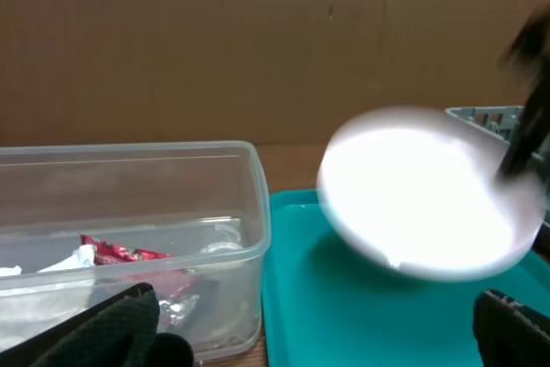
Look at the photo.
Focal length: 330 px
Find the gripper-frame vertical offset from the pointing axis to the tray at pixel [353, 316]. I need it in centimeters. Move the gripper 16.3 centimeters down.
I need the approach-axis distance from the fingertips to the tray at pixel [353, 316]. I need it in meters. Still 0.143 meters.
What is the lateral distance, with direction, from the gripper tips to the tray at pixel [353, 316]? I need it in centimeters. 3.3 centimeters to the right, more or less.
